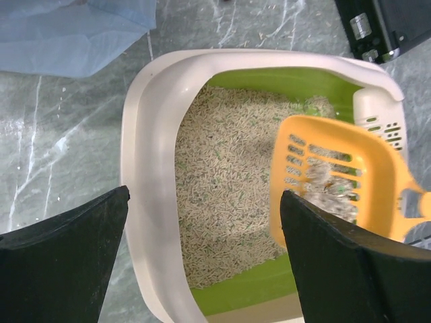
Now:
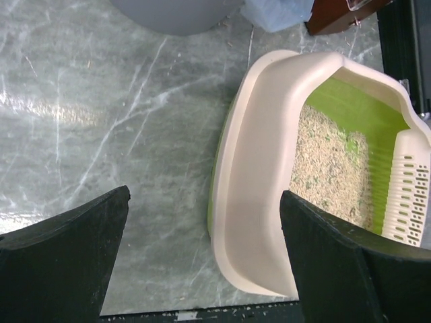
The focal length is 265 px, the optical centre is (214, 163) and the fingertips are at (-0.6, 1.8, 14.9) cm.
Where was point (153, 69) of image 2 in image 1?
[39, 117]
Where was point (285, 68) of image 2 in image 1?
[160, 85]
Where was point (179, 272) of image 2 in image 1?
[143, 308]
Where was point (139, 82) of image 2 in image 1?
[27, 138]
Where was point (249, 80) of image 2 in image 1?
[129, 108]
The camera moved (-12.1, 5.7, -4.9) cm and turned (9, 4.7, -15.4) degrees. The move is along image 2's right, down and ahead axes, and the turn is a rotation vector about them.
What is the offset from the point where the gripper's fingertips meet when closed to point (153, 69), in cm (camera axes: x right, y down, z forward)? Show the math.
Match in image 1: (39, 117)
Lens distortion: small
Without the rotation = (39, 117) rotated by (-9, -4.7, 15.4) degrees = (26, 108)
Disparity in x = 26 - 153 = -127 px
Pixels from centre = 26 - 214 = -188 px
Depth = (focal length × move right - pixels from centre × move ahead) / disparity = (265 × (-12.1) - (-188) × (-4.9)) / (-127) = (-3206.5 - 921.2) / (-127) = -4127.7 / (-127) = 32.5 cm
Right of the camera = (x - centre x) × depth / focal length = (153 - 214) × 32.5 / 265 = -7.5 cm
Down from the camera = (y - centre y) × depth / focal length = (69 - 163) × 32.5 / 265 = -11.5 cm
Offset = (right, down, depth) - fingertips = (-7.5, -11.5, 32.5) - (-0.6, 1.8, 14.9) = (-6.9, -13.3, 17.6) cm
Is that point where the fingertips would close? no
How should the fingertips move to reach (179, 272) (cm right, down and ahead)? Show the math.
Match in image 1: (143, 308)
Lens distortion: small
Without the rotation = (143, 308) rotated by (-9, -4.7, 15.4) degrees = (63, 342)
Disparity in x = 63 - 179 = -116 px
Pixels from centre = 63 - 214 = -151 px
Depth = (focal length × move right - pixels from centre × move ahead) / disparity = (265 × (-12.1) - (-151) × (-4.9)) / (-116) = (-3206.5 - 739.9) / (-116) = -3946.4 / (-116) = 34.0 cm
Right of the camera ≈ -4.6 cm
Down from the camera ≈ 14.2 cm
Offset = (right, down, depth) - fingertips = (-4.6, 14.2, 34.0) - (-0.6, 1.8, 14.9) = (-4.0, 12.4, 19.1) cm
Is that point where the fingertips would close? no
